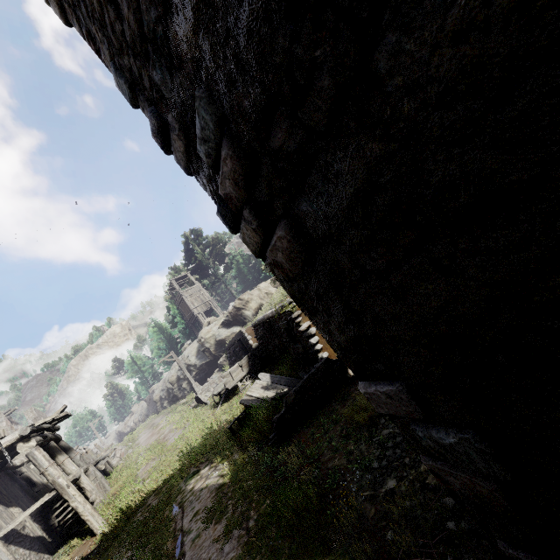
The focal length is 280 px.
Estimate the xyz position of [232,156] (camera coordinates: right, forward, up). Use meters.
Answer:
(-0.40, 2.35, 1.04)

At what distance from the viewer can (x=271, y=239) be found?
2.73m

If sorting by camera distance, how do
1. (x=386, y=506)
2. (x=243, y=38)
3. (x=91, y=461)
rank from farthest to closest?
(x=91, y=461)
(x=386, y=506)
(x=243, y=38)

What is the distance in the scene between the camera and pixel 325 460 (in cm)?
582

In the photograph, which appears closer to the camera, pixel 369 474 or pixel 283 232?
pixel 283 232

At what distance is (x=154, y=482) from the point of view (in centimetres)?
1102

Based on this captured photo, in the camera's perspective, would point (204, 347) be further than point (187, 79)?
Yes

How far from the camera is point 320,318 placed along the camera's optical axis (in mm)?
2824

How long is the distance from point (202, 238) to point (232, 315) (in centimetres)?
2083

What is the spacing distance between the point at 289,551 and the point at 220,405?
11.8 meters

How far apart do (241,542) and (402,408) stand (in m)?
4.76

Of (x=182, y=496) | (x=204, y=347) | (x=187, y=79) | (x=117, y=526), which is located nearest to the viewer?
(x=187, y=79)

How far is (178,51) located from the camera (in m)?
2.22

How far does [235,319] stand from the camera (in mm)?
28797

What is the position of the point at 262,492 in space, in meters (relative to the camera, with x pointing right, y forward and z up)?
(-0.39, 6.06, -4.59)

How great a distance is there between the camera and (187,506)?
7.70 metres

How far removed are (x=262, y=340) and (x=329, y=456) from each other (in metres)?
11.5

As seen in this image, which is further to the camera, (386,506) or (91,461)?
(91,461)

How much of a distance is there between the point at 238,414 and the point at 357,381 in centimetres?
608

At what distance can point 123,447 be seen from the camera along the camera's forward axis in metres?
25.5

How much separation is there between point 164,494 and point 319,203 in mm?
11398

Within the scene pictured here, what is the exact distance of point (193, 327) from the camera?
38.9 meters

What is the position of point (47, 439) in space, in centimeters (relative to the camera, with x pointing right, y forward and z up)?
(-1021, 1230, -702)
